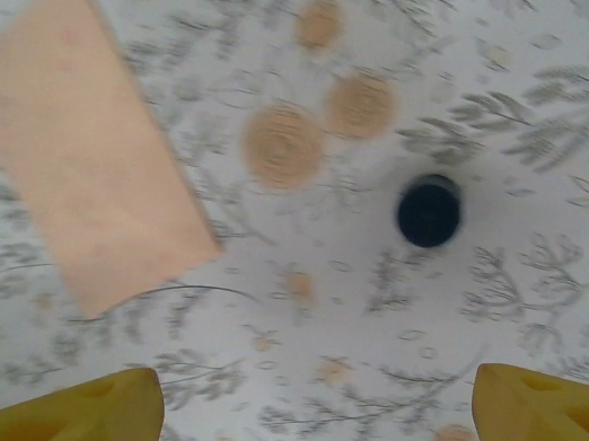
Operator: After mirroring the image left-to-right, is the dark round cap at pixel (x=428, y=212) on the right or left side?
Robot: Left
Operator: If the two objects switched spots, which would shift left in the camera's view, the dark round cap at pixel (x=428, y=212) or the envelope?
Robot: The dark round cap
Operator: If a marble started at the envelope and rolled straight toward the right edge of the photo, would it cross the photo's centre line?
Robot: Yes
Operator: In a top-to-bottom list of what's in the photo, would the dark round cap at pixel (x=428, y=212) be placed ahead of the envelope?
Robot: No
